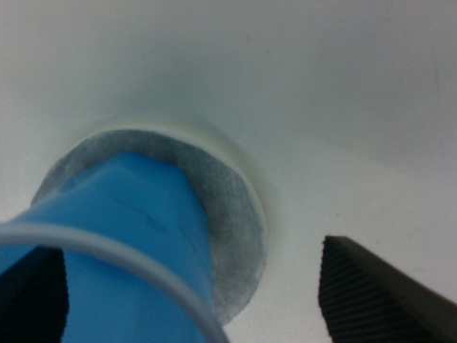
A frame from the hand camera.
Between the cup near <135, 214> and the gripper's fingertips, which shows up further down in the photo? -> The gripper's fingertips
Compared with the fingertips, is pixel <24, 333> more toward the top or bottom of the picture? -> Bottom
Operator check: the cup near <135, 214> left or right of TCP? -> Left
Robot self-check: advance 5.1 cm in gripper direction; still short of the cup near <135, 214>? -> No
